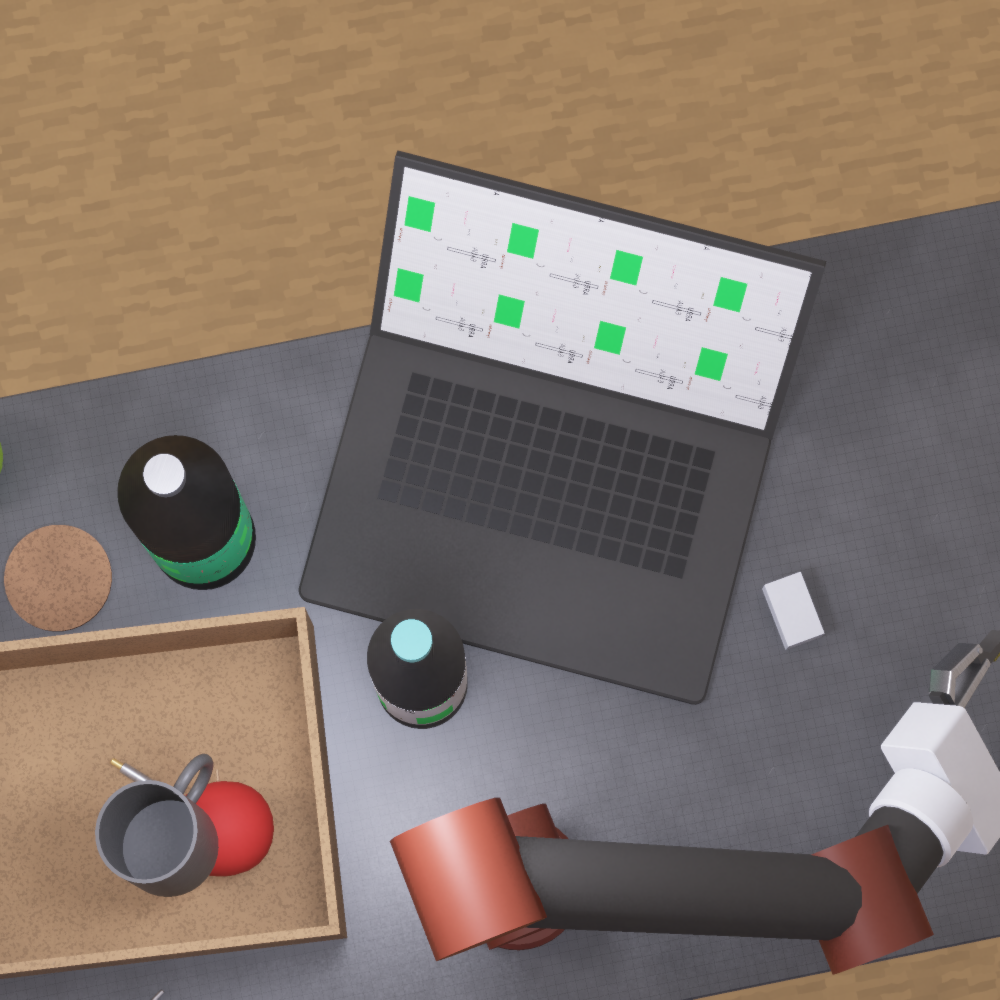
Please tell me the depth of the bottle @ (418,668) as seen from the camera. Use centimeters. -> Approximately 237 centimetres
What's the camera's distance to the block @ (793,610)? Use centimeters. -> Approximately 260 centimetres
Please tell me the depth of the plug @ (129,771) as seen from the camera. Use centimeters. -> Approximately 259 centimetres
Find the distance between the coaster @ (58,578) and the camera. Use centimeters. -> Approximately 262 centimetres
How far apart are the bottle @ (418,668) and the plug @ (129,771) in real space, point to point? Use centimeters. -> Approximately 34 centimetres
Distance of the point at (37,13) from the lens? Use centimeters. -> Approximately 366 centimetres
Length of the straight line joining the block @ (793,610) and the point at (215,657)? Use centimeters. -> Approximately 48 centimetres
